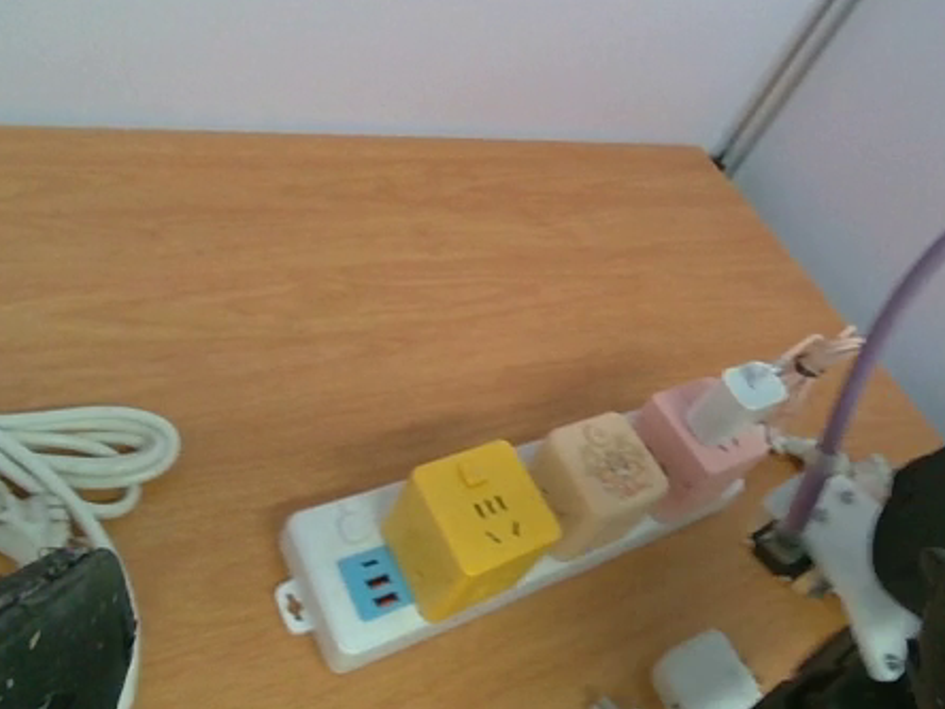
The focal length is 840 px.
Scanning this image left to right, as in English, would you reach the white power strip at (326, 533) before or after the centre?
before
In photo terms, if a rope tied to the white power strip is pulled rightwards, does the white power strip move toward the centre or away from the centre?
toward the centre
